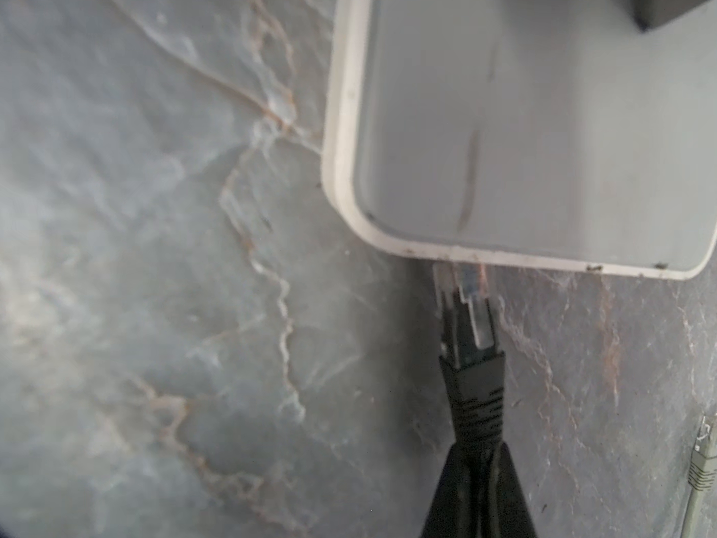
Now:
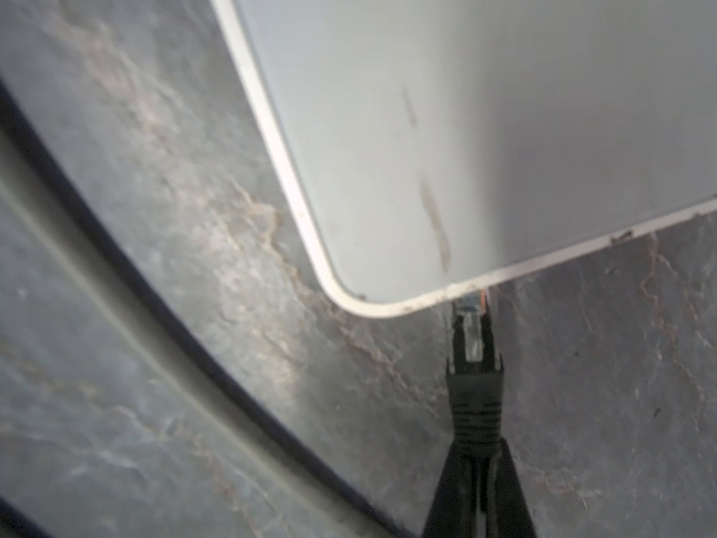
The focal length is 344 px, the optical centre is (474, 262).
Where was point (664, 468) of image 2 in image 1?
out of view
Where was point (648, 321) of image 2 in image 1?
[541, 437]
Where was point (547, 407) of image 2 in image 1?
hidden
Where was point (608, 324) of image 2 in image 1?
[511, 446]
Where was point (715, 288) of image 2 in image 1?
[589, 403]
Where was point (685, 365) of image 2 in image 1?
[566, 465]
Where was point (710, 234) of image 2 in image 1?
[588, 364]
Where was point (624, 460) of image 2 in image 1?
out of view
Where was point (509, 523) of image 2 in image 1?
on the gripper
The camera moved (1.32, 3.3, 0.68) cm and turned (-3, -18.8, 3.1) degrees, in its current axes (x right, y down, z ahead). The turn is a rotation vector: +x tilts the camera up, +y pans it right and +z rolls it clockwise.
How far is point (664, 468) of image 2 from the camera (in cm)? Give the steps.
Match in image 1: out of view, so can't triangulate
Estimated depth: about 12.4 cm
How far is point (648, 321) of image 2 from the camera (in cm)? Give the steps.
Match in image 1: (541, 437)
Lens distortion: small, but non-square pixels can throw off triangulation
Estimated depth: about 10.4 cm
